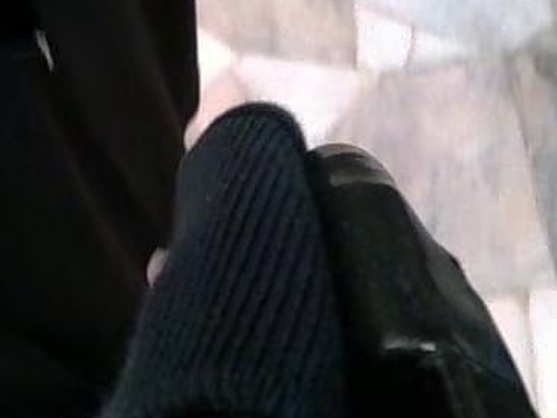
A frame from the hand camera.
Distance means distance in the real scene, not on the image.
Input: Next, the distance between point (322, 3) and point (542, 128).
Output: 37.9 cm
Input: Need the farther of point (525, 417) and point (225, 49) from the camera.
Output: point (225, 49)
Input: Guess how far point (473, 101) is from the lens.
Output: 93.2 cm
